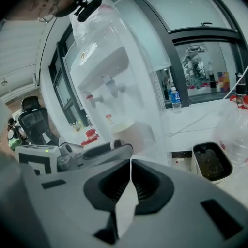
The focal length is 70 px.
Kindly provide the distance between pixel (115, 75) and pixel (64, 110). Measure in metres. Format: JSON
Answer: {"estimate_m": 2.329}
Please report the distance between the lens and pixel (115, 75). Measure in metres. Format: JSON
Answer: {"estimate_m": 0.192}
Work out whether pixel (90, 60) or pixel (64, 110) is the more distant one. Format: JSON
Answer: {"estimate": "pixel (64, 110)"}
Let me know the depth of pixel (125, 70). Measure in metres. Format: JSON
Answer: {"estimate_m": 0.173}
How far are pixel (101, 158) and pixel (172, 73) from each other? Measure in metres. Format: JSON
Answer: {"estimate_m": 0.820}
